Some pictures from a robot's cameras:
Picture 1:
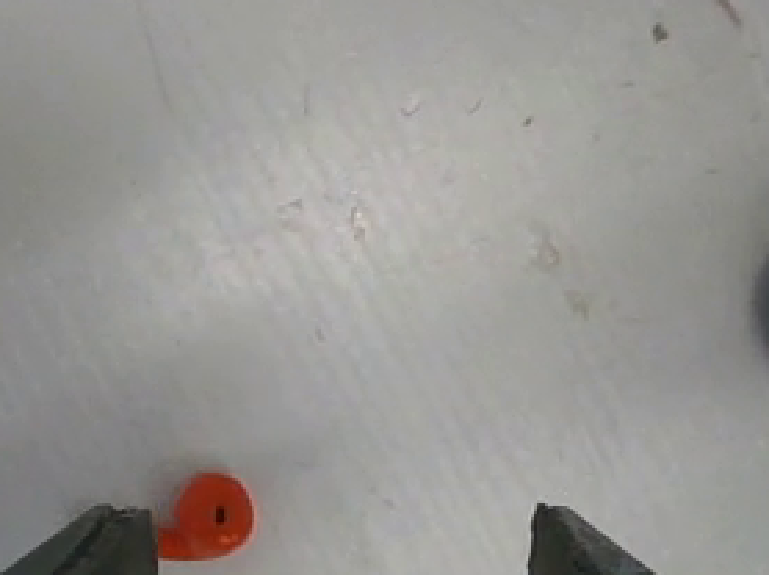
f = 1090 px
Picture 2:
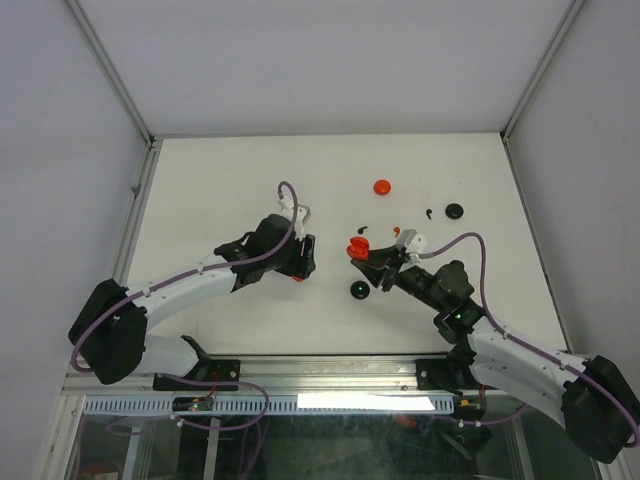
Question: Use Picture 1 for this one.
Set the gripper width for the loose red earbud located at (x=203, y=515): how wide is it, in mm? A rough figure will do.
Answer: 17 millimeters

